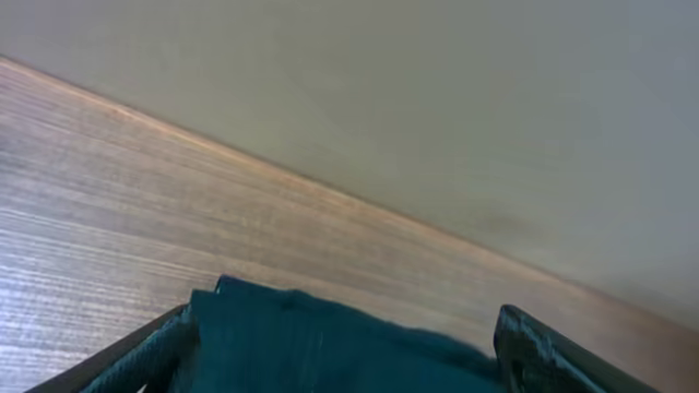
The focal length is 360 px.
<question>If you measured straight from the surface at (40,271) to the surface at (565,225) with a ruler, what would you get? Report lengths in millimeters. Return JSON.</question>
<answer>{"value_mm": 446}</answer>
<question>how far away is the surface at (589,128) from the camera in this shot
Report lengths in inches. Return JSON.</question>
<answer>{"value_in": 10.7}</answer>
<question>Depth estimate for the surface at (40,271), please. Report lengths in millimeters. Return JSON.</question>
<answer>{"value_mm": 202}</answer>
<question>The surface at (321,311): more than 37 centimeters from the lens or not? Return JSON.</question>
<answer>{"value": false}</answer>
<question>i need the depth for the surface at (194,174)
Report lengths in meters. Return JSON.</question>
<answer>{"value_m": 0.284}</answer>
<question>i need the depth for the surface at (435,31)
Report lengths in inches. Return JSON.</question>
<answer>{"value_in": 8.6}</answer>
